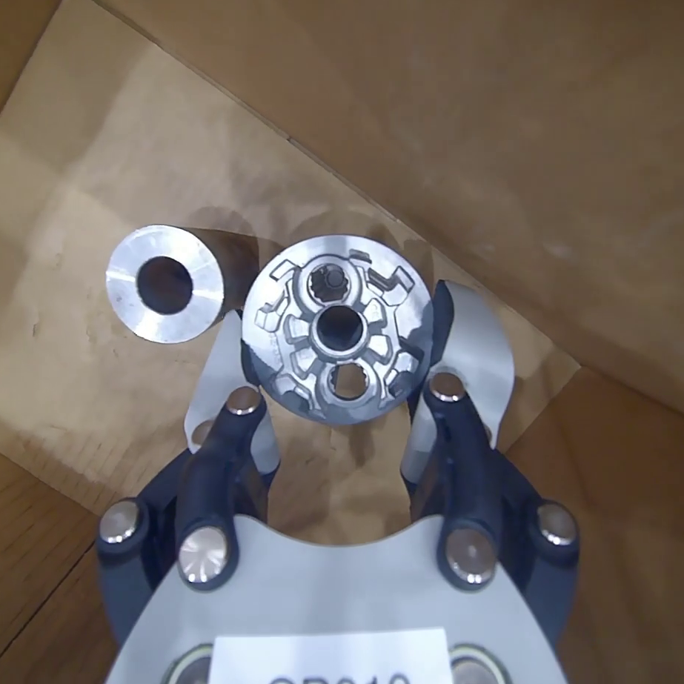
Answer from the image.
the disc depth estimate: 10.3 cm
camera depth of the tube: 12.3 cm
the disc width estimate: 5.4 cm
